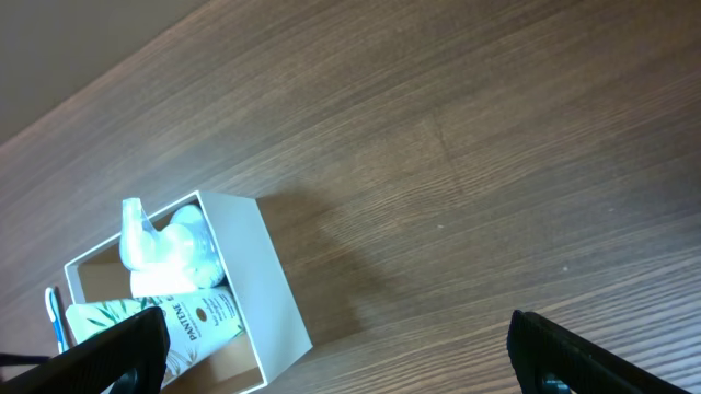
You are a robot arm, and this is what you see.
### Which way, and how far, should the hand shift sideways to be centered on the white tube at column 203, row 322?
13.1 centimetres left

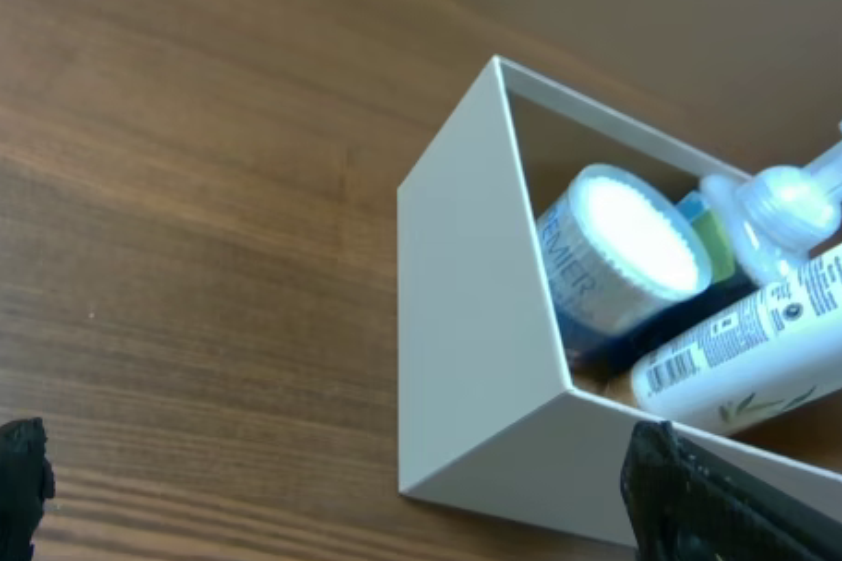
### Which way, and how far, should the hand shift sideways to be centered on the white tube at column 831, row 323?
18.8 centimetres right

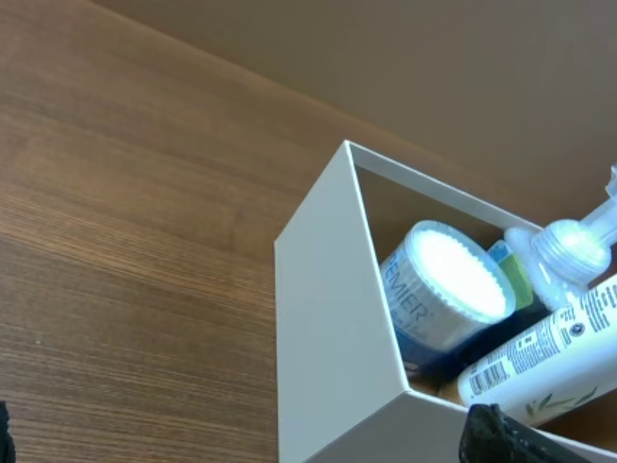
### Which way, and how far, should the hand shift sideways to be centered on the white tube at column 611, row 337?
18.6 centimetres right

